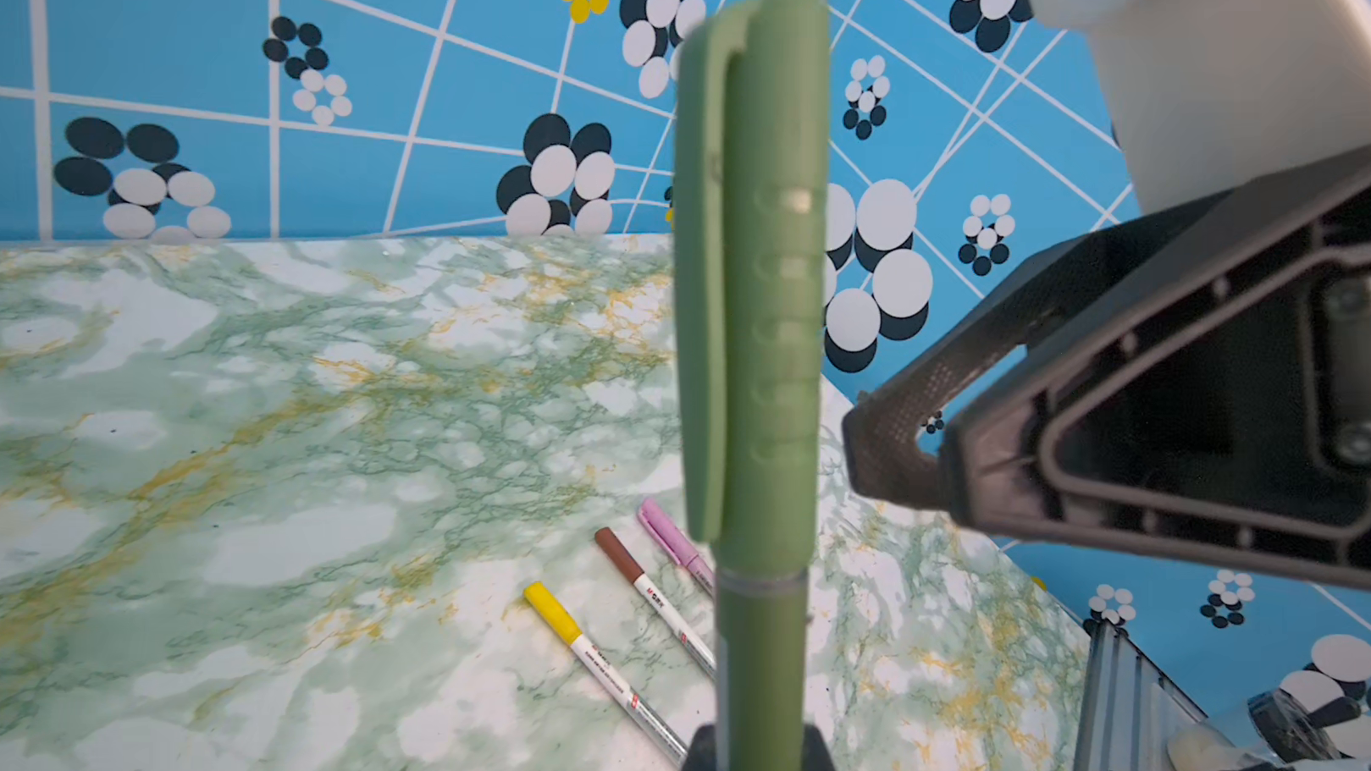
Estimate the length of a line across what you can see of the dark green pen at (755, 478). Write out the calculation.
Real size ≈ 1.4 cm
Edge pixels: (685, 476), (816, 480)
Size in pixels = √((816 - 685)² + (480 - 476)²) = 131 px
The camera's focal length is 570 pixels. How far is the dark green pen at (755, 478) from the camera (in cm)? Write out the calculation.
Depth = focal length · real size / size in pixels = 570 · 1.4 / 131 = 6.1 cm
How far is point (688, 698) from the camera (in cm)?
35.3
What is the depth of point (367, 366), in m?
0.398
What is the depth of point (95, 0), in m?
0.322
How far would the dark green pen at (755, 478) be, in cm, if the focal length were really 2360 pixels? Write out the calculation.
Depth = focal length · real size / size in pixels = 2360 · 1.4 / 131 = 25.2 cm
